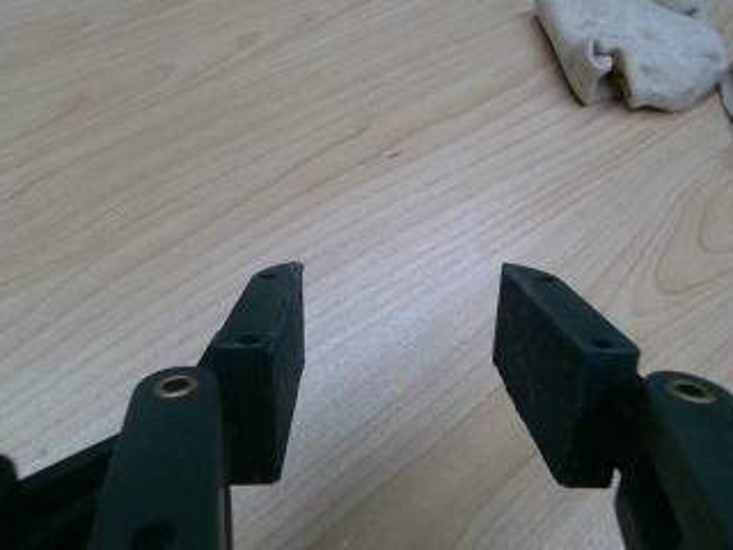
Measure how far the surface at (x=5, y=381) and the surface at (x=511, y=221) are from each other. Roughly is fine. Spell it out. Answer: one hundred seventy-nine millimetres
Compute the depth of the surface at (x=5, y=381) in camera coordinates. Roughly is fine. Spell it out. Answer: one hundred forty-six millimetres
What's the distance from my viewpoint to the surface at (x=161, y=390)? Roughly is fine. Spell it out. Answer: sixty-eight millimetres
How far into the scene is the surface at (x=10, y=395), counting from the camera? Roughly is fine. Spell it out. Answer: one hundred forty-three millimetres
The surface at (x=511, y=221) vs the surface at (x=491, y=321): is the first one nearer the camera? Answer: no
